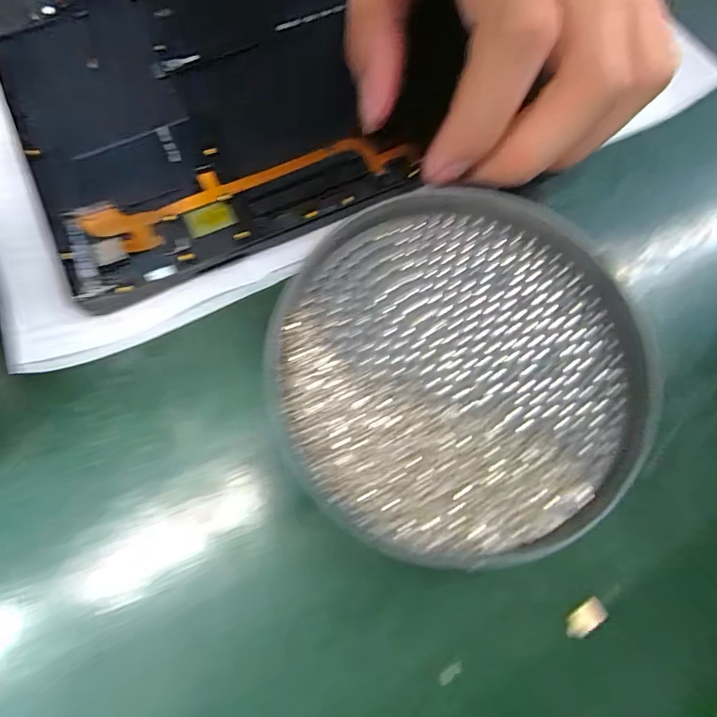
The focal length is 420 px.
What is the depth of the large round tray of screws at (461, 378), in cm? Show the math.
Edges: (265, 378), (657, 378)
True size: about 12.6 cm
Size in the image = 657 - 265 = 392 px
Depth = focal length * true size / size in the image = 420 * 12.6 / 392 = 13.5 cm
